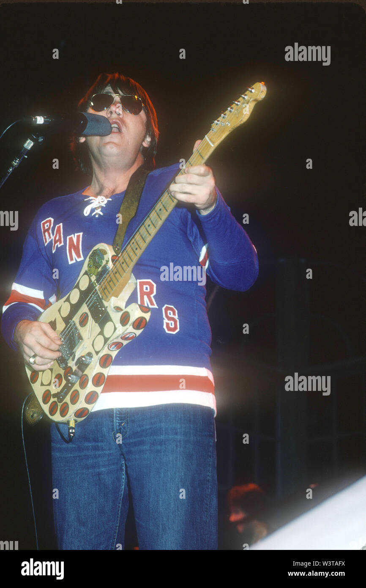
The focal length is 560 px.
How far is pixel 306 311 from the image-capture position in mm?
1902

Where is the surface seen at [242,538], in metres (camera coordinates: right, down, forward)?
(0.19, 0.78, 1.79)

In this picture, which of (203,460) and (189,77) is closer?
(203,460)

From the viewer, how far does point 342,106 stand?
1.98m

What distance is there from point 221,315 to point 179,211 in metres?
0.38

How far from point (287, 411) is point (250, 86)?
43.8 inches

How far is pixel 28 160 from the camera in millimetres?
2043

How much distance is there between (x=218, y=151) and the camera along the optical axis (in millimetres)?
1920

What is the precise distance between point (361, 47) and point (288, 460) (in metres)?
1.47

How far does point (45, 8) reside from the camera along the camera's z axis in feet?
6.88

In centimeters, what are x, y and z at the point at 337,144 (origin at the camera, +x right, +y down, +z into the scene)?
(54, -52, 196)

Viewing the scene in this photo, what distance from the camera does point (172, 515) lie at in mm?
1538

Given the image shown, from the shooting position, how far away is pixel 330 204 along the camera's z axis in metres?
1.93

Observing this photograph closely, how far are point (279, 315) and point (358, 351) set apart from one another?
11.3 inches

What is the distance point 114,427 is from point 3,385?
0.57 m

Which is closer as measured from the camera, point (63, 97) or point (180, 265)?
point (180, 265)

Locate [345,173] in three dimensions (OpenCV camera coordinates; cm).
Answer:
(56, -42, 195)

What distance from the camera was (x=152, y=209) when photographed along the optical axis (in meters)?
1.66

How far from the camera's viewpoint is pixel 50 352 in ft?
5.73

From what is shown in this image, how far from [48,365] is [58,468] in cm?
31

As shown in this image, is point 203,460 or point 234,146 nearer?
point 203,460
